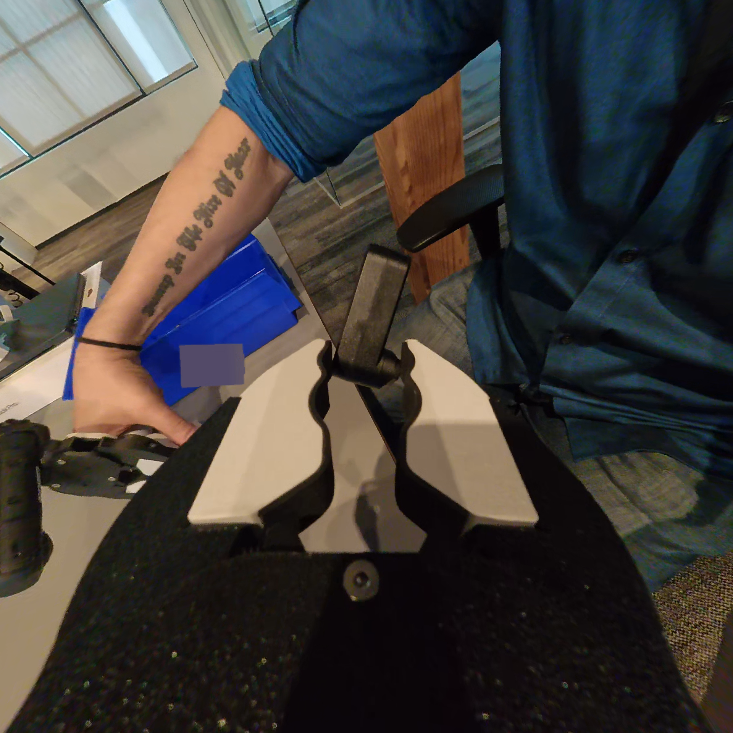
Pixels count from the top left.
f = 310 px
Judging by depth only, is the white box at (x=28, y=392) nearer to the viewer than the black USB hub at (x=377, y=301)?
no

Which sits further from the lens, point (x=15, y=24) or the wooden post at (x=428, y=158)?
point (x=15, y=24)

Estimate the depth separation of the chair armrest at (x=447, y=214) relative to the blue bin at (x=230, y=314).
12.3 centimeters

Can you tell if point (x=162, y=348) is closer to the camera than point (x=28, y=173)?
yes

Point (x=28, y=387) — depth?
52.6 centimeters

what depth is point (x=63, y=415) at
52.6 centimeters

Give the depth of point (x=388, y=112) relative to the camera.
30.8 centimeters

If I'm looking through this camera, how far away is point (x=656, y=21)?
19.0 centimeters

